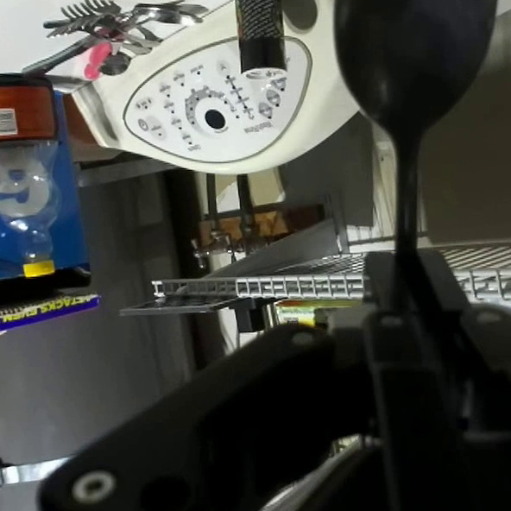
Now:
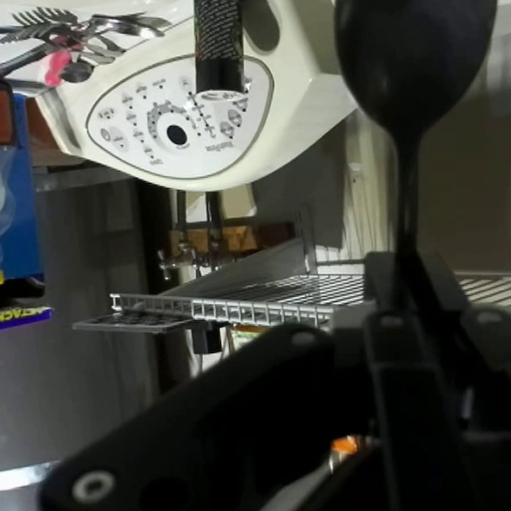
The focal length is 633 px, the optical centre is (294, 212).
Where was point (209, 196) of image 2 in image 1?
[240, 183]
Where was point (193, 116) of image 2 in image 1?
[231, 100]
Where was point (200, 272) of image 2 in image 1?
[235, 257]
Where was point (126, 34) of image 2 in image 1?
[166, 22]
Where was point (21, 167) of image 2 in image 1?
[63, 161]
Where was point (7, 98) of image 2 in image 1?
[48, 94]
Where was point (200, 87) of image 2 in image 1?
[245, 66]
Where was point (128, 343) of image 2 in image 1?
[164, 331]
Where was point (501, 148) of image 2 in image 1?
out of view
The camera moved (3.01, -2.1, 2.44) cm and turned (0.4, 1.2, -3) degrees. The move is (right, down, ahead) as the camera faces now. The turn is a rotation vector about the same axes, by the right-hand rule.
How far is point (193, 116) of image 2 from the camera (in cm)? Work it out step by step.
In image 1: (231, 100)
Lens distortion: small
Without the rotation = (231, 100) rotated by (-0.4, -1.2, 3) degrees = (224, 101)
Parallax in x = 224 - 193 = 31 px
Pixels from centre = 224 - 294 = -70 px
Depth = (focal length · move right - pixels from centre · move ahead) / parallax = (633 · 3.01 - (-70) · 2.44) / 31 = (1905.33 - (-170.8)) / 31 = 2076.13 / 31 = 67.0 cm
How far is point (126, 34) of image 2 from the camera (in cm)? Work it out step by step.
In image 1: (166, 22)
Lens distortion: small
Without the rotation = (166, 22) rotated by (-0.4, -1.2, 3) degrees = (162, 19)
Parallax in x = 162 - 126 = 36 px
Pixels from centre = 162 - 294 = -132 px
Depth = (focal length · move right - pixels from centre · move ahead) / parallax = (633 · 3.01 - (-132) · 2.44) / 36 = (1905.33 - (-322.08)) / 36 = 2227.41 / 36 = 61.9 cm
